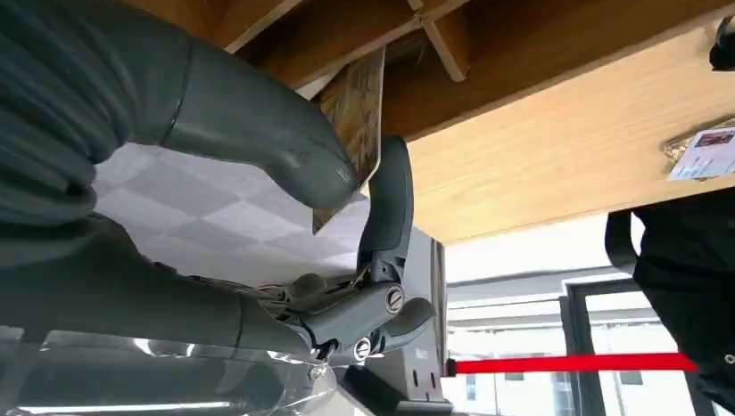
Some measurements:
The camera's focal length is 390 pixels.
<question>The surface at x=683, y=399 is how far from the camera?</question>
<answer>approximately 9.0 feet</answer>
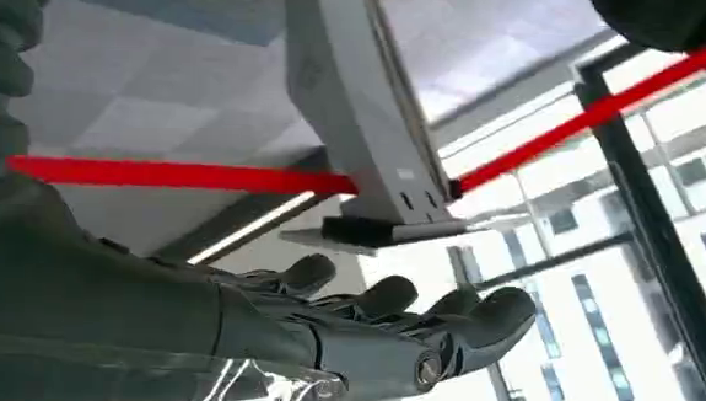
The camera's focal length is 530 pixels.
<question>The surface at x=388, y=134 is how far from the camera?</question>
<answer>approximately 4.5 feet</answer>
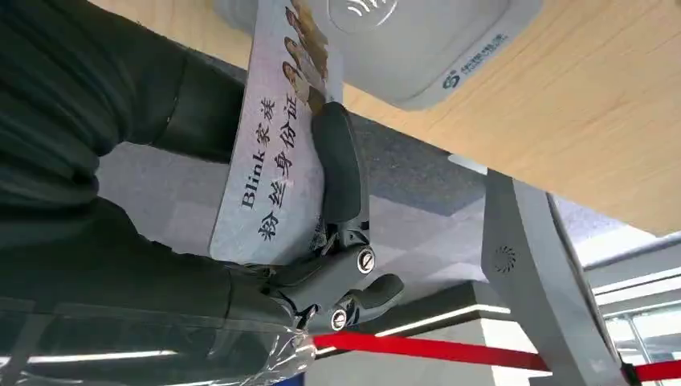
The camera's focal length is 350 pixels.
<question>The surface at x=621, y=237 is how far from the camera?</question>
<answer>approximately 7.9 feet</answer>
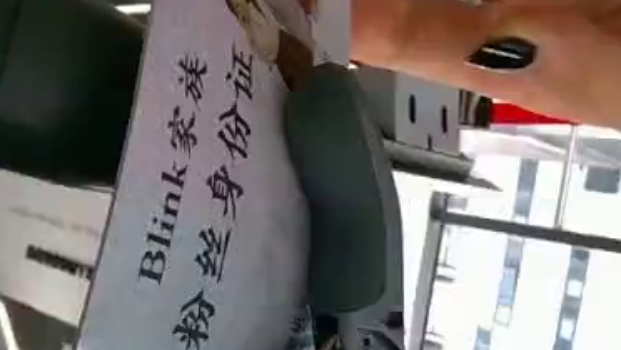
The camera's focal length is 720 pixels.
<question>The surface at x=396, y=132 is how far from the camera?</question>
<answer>approximately 3.9 feet</answer>
